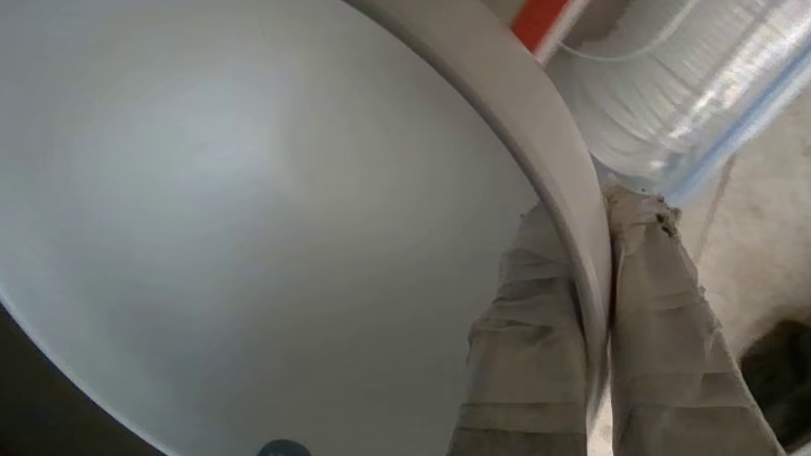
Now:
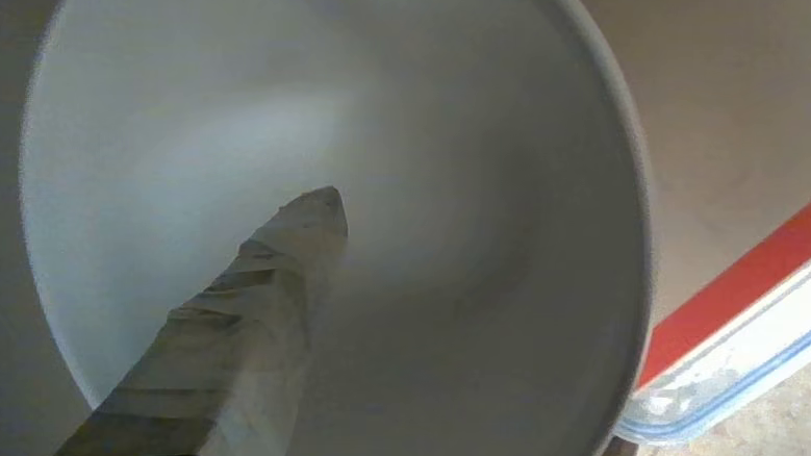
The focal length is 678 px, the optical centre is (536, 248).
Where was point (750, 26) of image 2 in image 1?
out of view
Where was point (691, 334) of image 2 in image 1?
[542, 19]
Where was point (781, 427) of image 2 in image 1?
out of view
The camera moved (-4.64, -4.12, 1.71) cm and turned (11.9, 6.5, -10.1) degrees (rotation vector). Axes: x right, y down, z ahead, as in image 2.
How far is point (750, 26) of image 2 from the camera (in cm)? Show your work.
Match in image 1: out of view, so can't triangulate
Depth ≈ 14.5 cm
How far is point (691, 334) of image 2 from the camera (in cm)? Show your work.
Match in image 1: (542, 19)
Lens distortion: small
Without the rotation = (542, 19) rotated by (-11.9, -6.5, 10.1) degrees = (493, 164)
Shift in x = 493 − 691 = -198 px
Pixels from centre = 493 − 536 = -43 px
Depth = (focal length × move right − pixels from centre × move ahead) ÷ shift = (678 × (-4.64) − (-43) × 1.71) ÷ (-198) = (-3145.92 − (-73.53)) ÷ (-198) = -3072.39 ÷ (-198) = 15.5 cm
